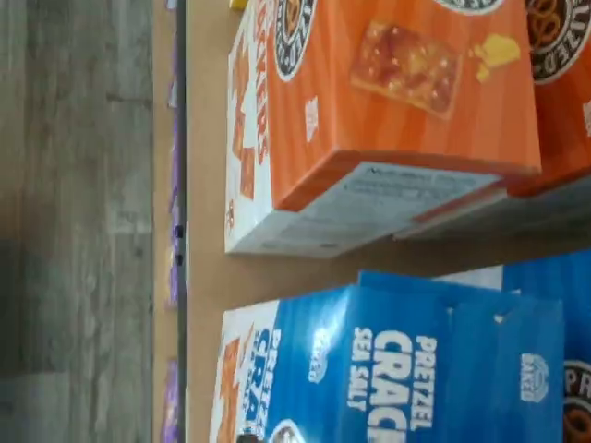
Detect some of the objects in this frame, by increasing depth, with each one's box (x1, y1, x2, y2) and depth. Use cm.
1. blue cracker box: [210, 281, 563, 443], 15.0 cm
2. orange cracker box: [225, 0, 540, 257], 16.3 cm
3. blue cracker box: [445, 250, 591, 443], 22.1 cm
4. orange cracker box: [399, 0, 591, 237], 28.0 cm
5. purple snack package: [162, 361, 178, 443], 84.5 cm

